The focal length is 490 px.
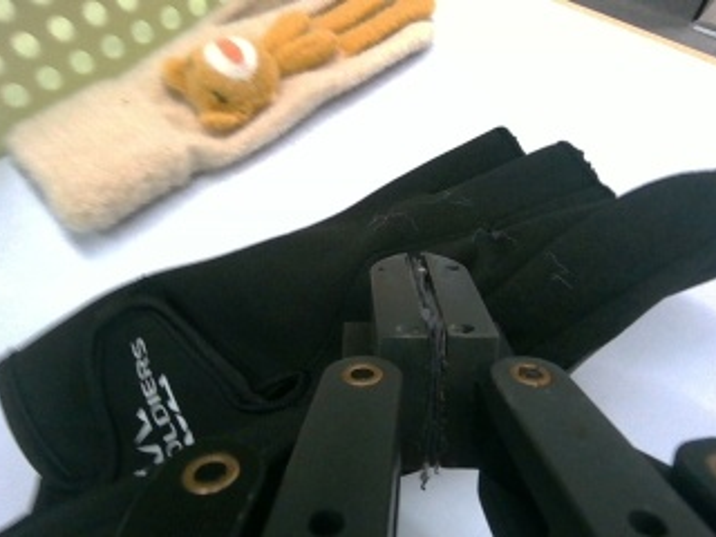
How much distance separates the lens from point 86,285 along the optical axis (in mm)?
180

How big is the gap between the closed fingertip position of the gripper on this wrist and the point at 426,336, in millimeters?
33

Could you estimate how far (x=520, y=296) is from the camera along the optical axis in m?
0.12

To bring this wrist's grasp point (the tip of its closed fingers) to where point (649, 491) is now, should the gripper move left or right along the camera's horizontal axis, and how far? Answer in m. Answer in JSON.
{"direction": "right", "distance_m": 0.018}

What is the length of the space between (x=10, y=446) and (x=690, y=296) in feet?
0.74

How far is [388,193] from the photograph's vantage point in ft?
0.58

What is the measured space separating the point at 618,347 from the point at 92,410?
0.505ft

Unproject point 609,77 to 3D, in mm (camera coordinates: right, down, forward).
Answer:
(116, -89, 220)

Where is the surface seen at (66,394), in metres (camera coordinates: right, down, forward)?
(-0.075, 0.032, 0.126)

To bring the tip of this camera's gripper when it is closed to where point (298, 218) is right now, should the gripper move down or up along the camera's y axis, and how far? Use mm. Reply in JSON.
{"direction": "up", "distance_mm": 26}

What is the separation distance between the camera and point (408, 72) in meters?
0.23

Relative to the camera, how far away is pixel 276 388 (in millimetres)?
132

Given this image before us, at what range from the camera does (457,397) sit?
0.260 ft

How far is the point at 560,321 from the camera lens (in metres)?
0.12

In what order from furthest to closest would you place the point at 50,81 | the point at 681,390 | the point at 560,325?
the point at 50,81, the point at 681,390, the point at 560,325

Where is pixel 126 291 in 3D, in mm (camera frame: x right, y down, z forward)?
(-65, 7, 139)

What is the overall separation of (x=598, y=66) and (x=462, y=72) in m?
0.07

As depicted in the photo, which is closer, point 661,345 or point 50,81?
point 661,345

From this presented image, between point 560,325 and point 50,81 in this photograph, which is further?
point 50,81

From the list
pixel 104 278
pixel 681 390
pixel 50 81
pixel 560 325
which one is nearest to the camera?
pixel 560 325

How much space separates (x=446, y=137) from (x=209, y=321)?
12.5 cm

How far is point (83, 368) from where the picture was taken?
12.7 cm

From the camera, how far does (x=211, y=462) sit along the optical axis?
0.189 ft

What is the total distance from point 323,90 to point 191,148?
0.202ft

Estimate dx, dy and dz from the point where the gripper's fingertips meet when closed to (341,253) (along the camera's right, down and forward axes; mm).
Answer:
(-18, -11, 45)

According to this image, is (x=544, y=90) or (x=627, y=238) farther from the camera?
(x=544, y=90)

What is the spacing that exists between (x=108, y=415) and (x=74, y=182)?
0.10 m
